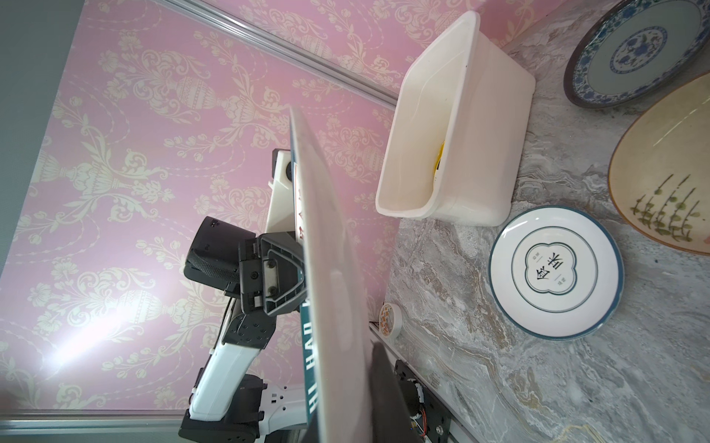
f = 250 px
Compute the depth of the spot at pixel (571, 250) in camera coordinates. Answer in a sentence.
I'd say 34.8 centimeters.
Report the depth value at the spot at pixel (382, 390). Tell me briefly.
Depth: 7.3 centimeters.
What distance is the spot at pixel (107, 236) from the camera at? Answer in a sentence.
The depth is 62.9 centimeters.
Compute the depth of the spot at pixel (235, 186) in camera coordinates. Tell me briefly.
Roughly 72.4 centimeters.
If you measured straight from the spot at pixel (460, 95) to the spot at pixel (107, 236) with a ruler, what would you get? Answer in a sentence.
It's about 85.5 centimeters.
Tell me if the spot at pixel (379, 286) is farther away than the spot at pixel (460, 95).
yes
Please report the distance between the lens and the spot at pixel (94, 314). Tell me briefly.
Somewhere near 62.4 centimeters.
